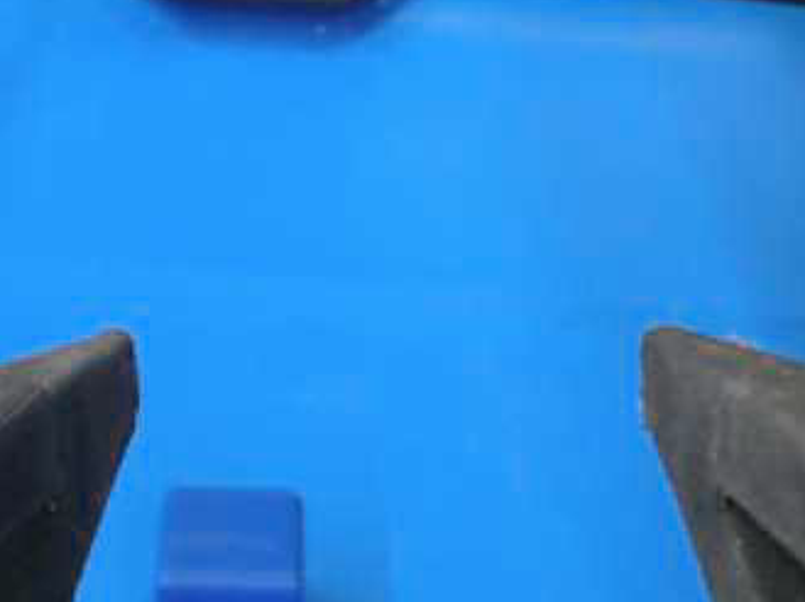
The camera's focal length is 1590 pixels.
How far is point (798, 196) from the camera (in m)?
0.649
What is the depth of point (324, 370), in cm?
53.7
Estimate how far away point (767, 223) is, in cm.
63.3
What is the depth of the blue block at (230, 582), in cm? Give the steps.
Real size ≈ 3.7 cm
Endpoints: (160, 582), (304, 582)
Size in the image = 304 - 160 = 144 px
Depth = focal length · real size / size in the image = 1590 · 3.7 / 144 = 40.9 cm
